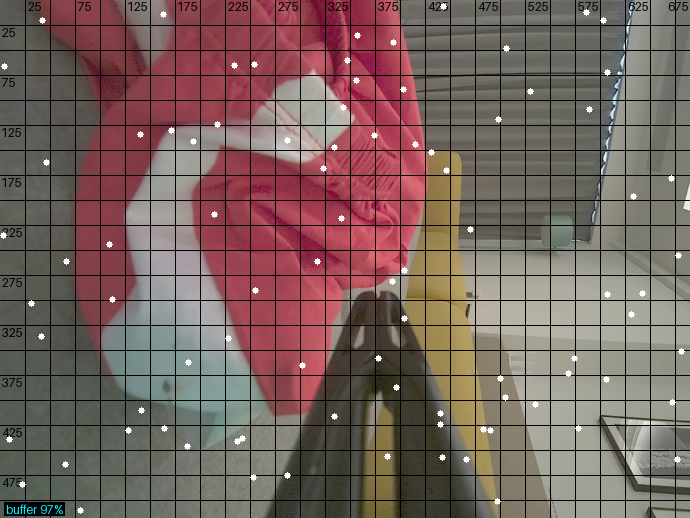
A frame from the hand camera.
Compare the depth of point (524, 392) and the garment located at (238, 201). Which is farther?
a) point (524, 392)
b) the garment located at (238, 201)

a

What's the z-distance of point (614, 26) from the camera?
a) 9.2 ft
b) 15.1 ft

a

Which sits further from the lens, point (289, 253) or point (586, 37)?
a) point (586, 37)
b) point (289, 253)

a

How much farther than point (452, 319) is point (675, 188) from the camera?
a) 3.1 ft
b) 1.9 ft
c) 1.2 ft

a

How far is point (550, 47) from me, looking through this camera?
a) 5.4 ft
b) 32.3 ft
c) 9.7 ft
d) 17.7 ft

c

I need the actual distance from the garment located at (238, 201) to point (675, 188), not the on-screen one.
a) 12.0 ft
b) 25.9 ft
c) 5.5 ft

a

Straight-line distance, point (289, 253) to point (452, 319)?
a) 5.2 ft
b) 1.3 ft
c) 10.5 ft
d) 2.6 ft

a

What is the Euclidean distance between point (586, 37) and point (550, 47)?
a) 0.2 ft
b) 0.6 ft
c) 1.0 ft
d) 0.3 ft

c

